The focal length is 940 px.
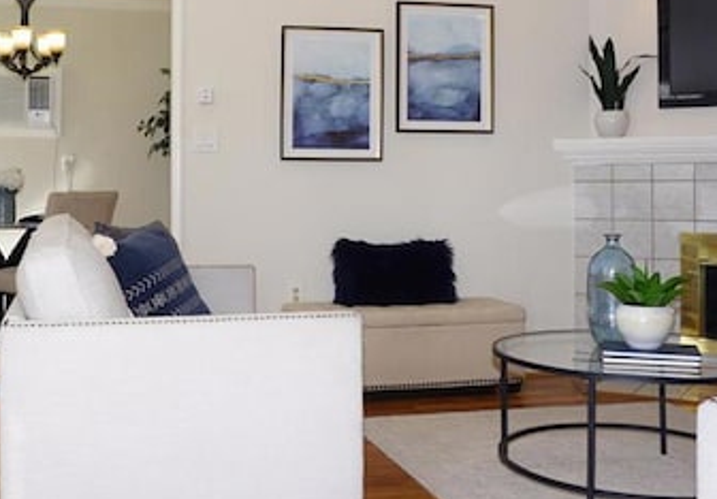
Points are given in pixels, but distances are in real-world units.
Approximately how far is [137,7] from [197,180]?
3433 mm

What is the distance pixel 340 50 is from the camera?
15.8 feet

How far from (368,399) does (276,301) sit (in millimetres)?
689

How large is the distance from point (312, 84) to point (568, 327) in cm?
191

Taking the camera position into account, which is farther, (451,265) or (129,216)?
(129,216)

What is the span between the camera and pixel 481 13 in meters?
5.02

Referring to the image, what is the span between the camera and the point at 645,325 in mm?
3243

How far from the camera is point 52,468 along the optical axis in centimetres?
209

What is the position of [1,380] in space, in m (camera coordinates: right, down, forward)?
(-0.80, 0.30, 2.08)

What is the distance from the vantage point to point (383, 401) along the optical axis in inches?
178

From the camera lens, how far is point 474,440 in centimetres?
387

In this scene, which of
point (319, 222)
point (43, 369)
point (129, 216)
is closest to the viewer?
point (43, 369)

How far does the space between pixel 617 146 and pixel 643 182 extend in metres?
0.23

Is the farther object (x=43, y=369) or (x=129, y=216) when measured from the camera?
(x=129, y=216)

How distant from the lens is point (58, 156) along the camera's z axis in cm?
739

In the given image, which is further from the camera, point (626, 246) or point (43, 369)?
point (626, 246)

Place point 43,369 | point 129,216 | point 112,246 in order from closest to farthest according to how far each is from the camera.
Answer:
point 43,369 → point 112,246 → point 129,216

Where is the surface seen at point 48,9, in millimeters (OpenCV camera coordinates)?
(-2532, -1956, 7345)

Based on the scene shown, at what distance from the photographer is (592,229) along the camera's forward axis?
16.9 feet

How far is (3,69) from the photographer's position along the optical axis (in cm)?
725

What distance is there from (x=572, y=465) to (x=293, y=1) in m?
2.60

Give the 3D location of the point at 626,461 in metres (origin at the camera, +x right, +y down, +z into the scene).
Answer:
(0.98, 0.78, 3.67)

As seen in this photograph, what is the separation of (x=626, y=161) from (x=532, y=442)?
183cm
